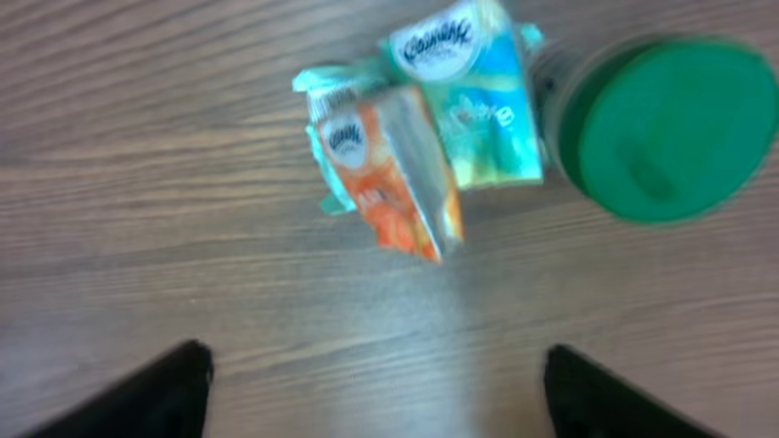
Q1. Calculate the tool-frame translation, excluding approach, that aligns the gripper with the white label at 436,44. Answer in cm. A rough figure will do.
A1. 2 to the right / 7 up

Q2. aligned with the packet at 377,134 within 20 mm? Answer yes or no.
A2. No.

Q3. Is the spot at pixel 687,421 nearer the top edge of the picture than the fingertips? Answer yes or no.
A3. No.

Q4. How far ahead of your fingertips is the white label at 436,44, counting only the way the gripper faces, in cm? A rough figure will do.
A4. 9

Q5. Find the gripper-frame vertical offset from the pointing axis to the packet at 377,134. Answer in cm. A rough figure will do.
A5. 4 up

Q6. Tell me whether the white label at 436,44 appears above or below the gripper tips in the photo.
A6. Above.

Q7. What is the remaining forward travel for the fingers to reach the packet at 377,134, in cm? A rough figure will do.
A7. 8

